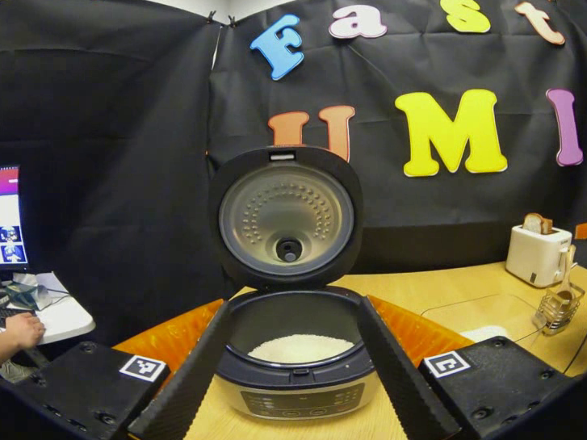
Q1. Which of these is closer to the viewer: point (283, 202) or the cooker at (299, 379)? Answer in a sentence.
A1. Comparing point (283, 202) and the cooker at (299, 379), the smaller distance from the camera belongs to the cooker at (299, 379).

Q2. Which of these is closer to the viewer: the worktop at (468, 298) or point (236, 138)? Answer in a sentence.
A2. Comparing the worktop at (468, 298) and point (236, 138), the smaller distance from the camera belongs to the worktop at (468, 298).

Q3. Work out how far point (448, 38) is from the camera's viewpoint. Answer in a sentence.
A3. Point (448, 38) sits 51.4 cm from the camera.

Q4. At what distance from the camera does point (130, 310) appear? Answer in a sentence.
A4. From the lens, point (130, 310) is about 75.2 cm away.

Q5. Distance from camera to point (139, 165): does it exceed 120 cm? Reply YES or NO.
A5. NO

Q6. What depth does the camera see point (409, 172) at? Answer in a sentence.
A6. The depth of point (409, 172) is 69.9 cm.

